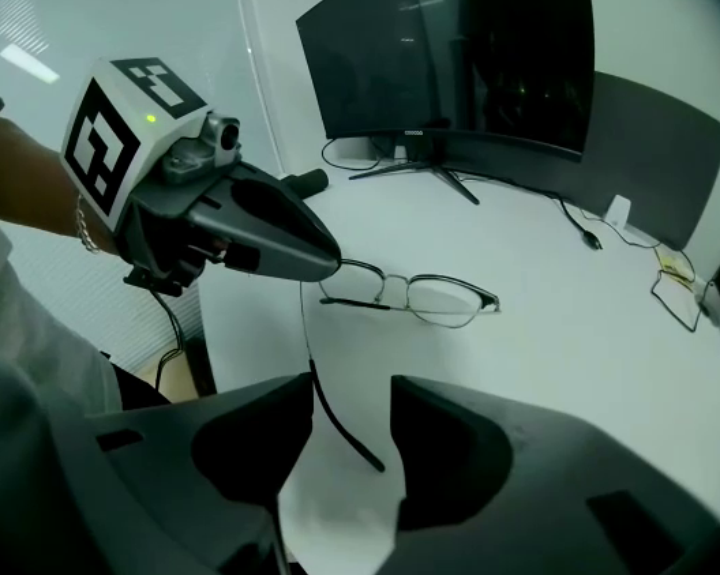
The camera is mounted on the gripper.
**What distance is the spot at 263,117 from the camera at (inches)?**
It's about 23.1 in away.

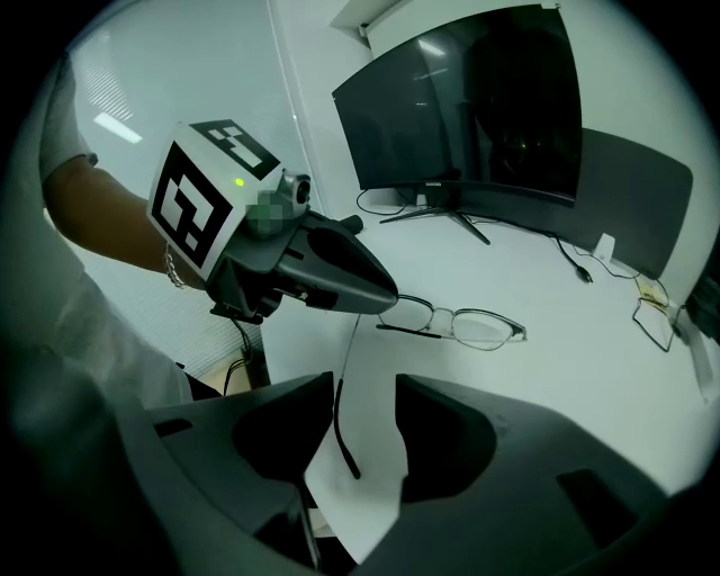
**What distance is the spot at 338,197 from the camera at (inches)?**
It's about 31.3 in away.

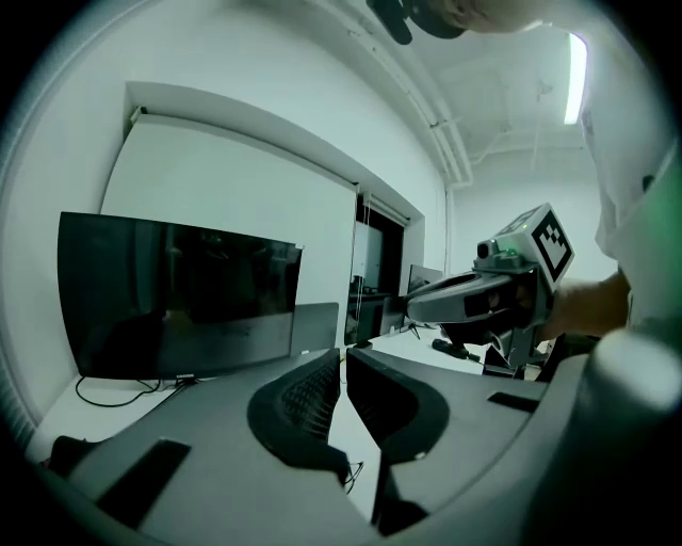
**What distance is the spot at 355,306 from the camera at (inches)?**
It's about 52.0 in away.

